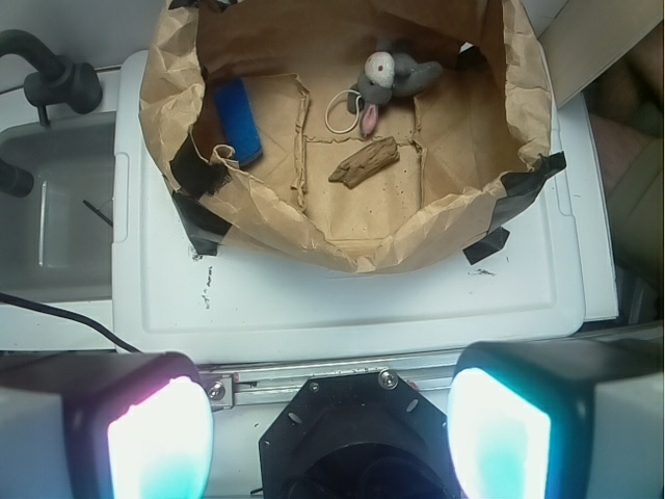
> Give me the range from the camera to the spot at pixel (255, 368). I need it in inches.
roughly 11.0 in
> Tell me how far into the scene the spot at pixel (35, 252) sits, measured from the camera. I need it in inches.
roughly 11.5 in
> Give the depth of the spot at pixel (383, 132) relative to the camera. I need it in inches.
roughly 12.2 in
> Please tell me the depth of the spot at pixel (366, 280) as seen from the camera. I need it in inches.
roughly 11.4 in
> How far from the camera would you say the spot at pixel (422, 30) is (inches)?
roughly 11.1 in
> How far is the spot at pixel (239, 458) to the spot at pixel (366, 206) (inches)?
roughly 9.3 in
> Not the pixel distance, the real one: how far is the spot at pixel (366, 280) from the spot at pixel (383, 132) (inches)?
roughly 5.3 in
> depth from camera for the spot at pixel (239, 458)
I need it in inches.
roughly 10.8 in
